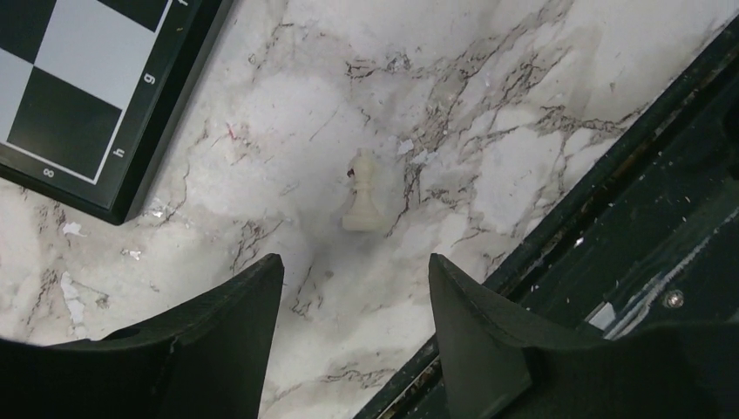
Of the board at pixel (x=79, y=52) and the surface at (x=138, y=242), nearest the camera position is the board at pixel (x=79, y=52).
From the lens, the surface at (x=707, y=122) is about 20 cm away.
The range from the camera to the surface at (x=514, y=38) is 18 cm.
Between the surface at (x=618, y=327) and the surface at (x=471, y=163), the more distant from the lens is the surface at (x=618, y=327).
The camera's distance to the surface at (x=134, y=51) comes out to 14 cm.
From the lens, the surface at (x=659, y=190) is about 21 cm away.
Measured in 3D, the distance from the board at pixel (x=79, y=52) to the surface at (x=618, y=327) is 30 cm.
